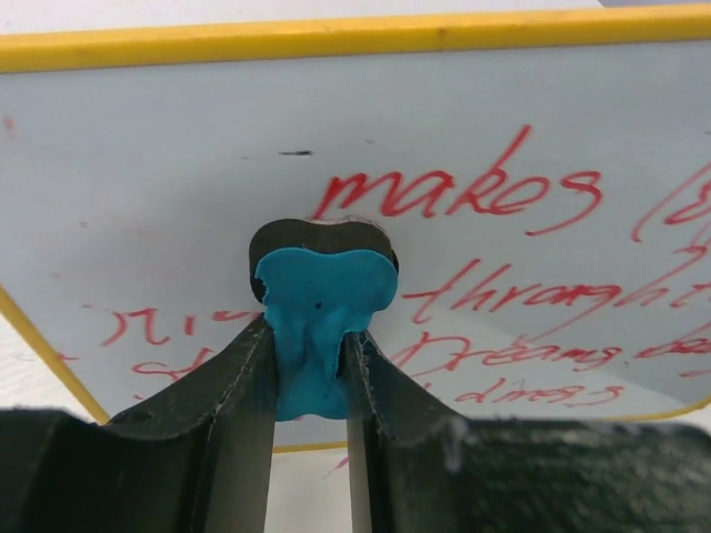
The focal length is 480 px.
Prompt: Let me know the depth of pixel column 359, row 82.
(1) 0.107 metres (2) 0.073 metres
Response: (1) 0.107 metres

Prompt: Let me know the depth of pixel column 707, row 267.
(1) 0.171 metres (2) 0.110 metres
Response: (1) 0.171 metres

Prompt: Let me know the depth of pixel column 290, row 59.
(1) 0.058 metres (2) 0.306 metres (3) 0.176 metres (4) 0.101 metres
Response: (4) 0.101 metres

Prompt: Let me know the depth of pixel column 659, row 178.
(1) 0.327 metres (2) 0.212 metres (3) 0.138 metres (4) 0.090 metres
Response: (3) 0.138 metres

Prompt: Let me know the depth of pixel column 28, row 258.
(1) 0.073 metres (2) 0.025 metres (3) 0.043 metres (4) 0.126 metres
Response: (4) 0.126 metres

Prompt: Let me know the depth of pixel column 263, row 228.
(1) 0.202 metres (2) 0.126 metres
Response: (2) 0.126 metres

